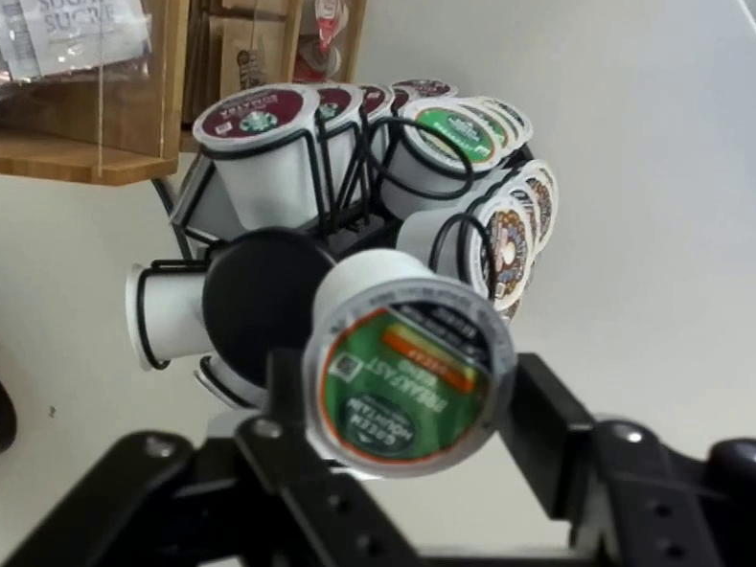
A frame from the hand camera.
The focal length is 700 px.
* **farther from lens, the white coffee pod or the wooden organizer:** The wooden organizer
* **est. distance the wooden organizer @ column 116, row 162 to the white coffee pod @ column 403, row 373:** 222 millimeters
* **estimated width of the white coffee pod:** 48 millimeters
